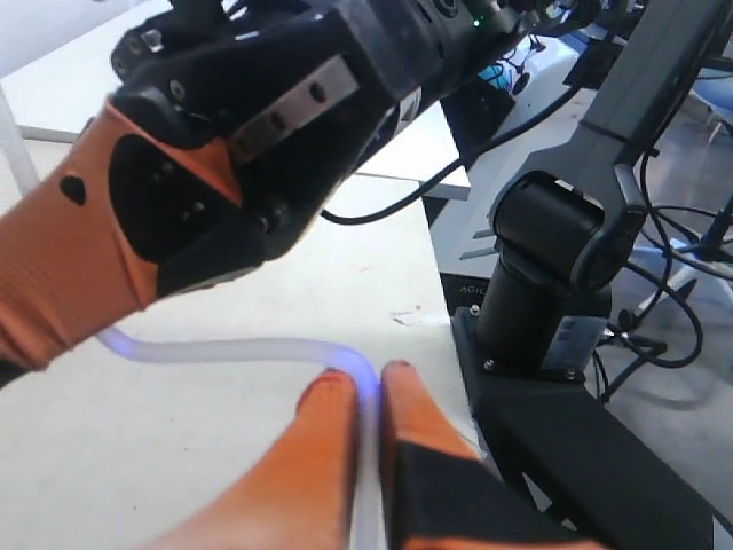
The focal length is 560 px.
Q1. From the camera's point of view, is the stick at (230, 350) more than 0.8 m away?
A1. Nope.

Q2. Say which is more distant from the camera: point (540, 401) or point (557, 60). Reply in plain English.
A2. For point (540, 401) versus point (557, 60), the deeper object is point (557, 60).

Q3. Tell me whether point (77, 528) is closer to the camera than point (417, 262).
A3. Yep.

Q4. Between the stick at (230, 350) and point (690, 268), how far is it (m)? A rough figure will do. Reply in plain English.
A4. Point (690, 268) and the stick at (230, 350) sit about 2.3 m from each other.

Q5. camera to point (690, 268) distance pls
(in m) A rough figure will do. Reply in plain English.
A5. In camera coordinates, point (690, 268) has a depth of 2.2 m.

